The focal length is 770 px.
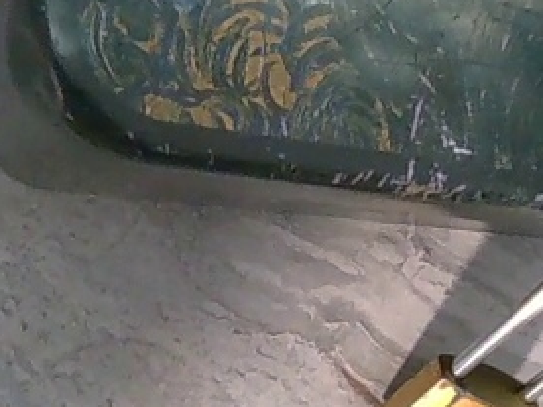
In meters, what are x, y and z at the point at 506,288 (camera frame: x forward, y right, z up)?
(0.208, 0.064, -0.023)

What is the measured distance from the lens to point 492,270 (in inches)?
8.11

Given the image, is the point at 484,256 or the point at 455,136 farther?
the point at 484,256

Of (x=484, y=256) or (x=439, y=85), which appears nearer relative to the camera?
(x=439, y=85)

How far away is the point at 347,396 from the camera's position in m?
0.186

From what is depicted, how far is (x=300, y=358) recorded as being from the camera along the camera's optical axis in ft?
0.595

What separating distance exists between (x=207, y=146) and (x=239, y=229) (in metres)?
0.094

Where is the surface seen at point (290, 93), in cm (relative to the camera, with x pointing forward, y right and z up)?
(8.7, 0.2, 1.2)

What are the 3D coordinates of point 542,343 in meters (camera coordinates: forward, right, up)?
(0.213, 0.076, -0.039)

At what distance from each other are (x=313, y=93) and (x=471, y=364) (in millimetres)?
110

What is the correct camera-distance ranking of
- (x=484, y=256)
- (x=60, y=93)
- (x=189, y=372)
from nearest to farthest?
(x=60, y=93)
(x=189, y=372)
(x=484, y=256)

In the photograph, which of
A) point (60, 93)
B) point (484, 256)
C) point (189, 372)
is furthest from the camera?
point (484, 256)

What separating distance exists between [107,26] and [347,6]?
0.092 ft

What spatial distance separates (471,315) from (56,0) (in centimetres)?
15.4

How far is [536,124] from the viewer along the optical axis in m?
0.101

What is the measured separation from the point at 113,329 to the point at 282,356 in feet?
0.134

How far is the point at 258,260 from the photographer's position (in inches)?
7.01

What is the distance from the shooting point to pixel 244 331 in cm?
17.6

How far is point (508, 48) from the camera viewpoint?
0.100m

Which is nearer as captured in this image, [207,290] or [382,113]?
[382,113]

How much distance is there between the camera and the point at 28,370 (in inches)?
6.11

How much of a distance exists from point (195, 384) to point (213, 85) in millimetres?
102

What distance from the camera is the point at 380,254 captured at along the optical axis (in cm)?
19.2
